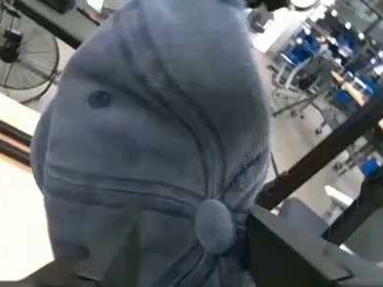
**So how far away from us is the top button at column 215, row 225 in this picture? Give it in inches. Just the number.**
3.9

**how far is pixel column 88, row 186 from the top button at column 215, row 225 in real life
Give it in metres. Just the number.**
0.043

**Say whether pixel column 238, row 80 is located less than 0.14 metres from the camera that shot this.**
Yes

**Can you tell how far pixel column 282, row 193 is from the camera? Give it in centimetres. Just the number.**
70.8

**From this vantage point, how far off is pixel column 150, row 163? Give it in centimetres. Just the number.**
10.3

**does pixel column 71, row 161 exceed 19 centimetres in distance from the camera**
No

